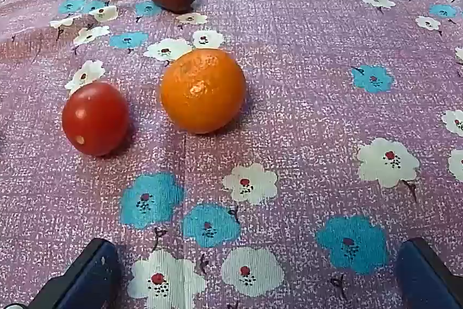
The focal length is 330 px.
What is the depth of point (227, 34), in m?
0.185
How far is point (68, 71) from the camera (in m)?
0.171
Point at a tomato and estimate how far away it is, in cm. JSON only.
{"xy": [96, 121], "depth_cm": 12.2}
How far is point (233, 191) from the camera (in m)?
0.128
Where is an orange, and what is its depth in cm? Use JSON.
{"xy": [204, 84], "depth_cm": 12.6}
